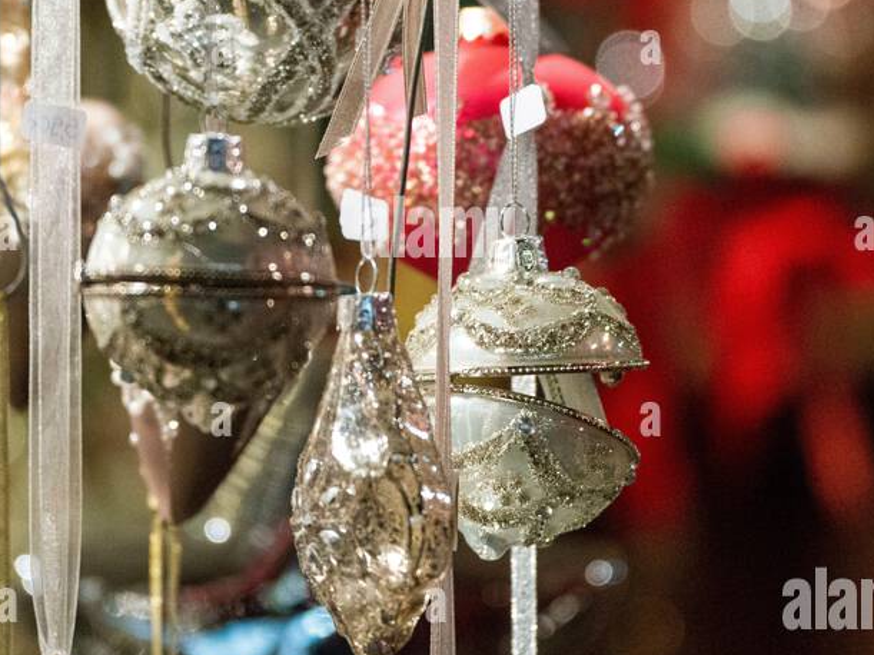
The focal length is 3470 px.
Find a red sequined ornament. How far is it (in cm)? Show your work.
Location: (565, 145)
Opposite edges: (334, 149), (650, 160)
Size in pixels = √((650 − 334)² + (160 − 149)²) = 316 px
True size ≈ 8.0 cm
Distance = focal length × true size ÷ size in pixels = 3470 × 8.0 ÷ 316 = 87.8 cm
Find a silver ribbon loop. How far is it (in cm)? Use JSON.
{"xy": [53, 182], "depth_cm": 76.7}
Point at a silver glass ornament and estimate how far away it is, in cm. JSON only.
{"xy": [374, 489], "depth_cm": 74.6}
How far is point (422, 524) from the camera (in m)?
0.75
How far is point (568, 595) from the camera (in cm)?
120.4
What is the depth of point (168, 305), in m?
0.74
